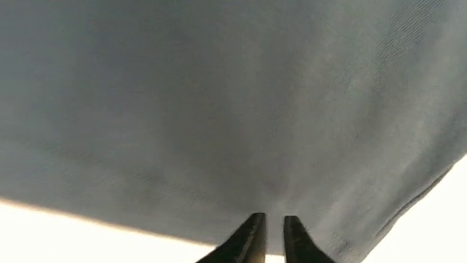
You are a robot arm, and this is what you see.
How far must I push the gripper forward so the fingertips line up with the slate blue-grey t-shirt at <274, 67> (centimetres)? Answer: 1.8
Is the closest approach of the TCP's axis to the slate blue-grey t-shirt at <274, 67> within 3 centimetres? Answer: no
